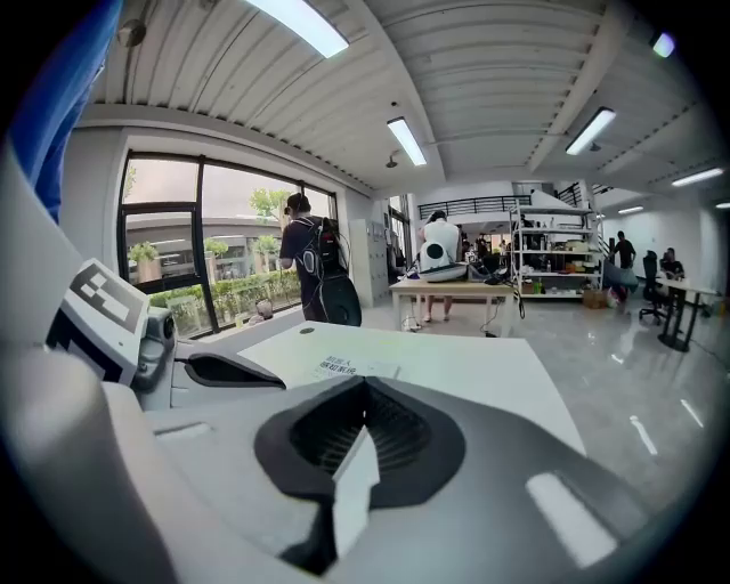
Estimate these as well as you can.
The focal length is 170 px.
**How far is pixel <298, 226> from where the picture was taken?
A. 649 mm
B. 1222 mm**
B. 1222 mm

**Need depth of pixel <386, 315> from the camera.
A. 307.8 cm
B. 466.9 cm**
A. 307.8 cm

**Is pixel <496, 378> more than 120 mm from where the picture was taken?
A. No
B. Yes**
B. Yes

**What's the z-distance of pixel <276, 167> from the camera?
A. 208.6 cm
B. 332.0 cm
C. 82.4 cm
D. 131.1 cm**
A. 208.6 cm

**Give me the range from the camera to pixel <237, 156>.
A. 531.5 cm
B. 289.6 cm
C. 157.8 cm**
C. 157.8 cm

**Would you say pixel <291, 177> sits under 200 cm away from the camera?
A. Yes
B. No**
B. No

